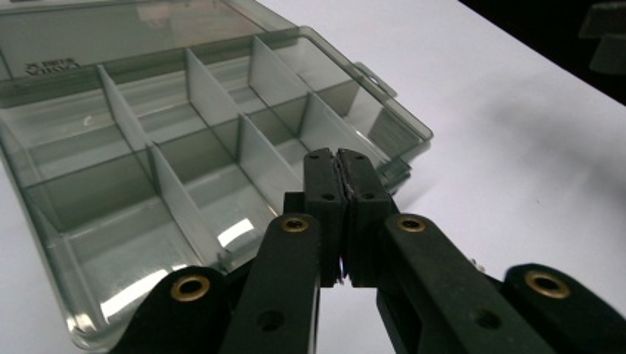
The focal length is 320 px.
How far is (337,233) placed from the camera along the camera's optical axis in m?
0.082

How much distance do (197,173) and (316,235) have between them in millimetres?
129

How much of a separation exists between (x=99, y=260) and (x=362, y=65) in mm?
205

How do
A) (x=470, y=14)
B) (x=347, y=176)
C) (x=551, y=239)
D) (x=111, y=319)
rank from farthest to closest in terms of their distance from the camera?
(x=470, y=14), (x=551, y=239), (x=111, y=319), (x=347, y=176)

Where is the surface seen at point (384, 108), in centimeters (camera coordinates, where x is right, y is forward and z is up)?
(4.9, 21.8, 4.7)

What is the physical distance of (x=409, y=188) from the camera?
0.226m

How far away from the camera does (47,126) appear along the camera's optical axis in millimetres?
180

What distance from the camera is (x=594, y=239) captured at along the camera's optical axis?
242 mm

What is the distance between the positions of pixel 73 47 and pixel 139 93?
6.9 centimetres

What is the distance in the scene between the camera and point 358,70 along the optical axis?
0.226m

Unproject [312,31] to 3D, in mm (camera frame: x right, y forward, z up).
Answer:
(-1, 243, 111)

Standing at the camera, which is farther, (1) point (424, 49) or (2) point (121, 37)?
(1) point (424, 49)

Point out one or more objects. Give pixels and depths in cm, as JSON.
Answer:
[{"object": "box", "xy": [148, 148], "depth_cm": 14.2}]

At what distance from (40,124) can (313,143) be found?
158 mm

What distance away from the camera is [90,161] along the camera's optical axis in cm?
17.7

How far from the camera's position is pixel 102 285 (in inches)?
5.58

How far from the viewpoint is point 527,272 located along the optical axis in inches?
2.43

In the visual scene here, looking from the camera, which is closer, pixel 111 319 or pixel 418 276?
pixel 418 276
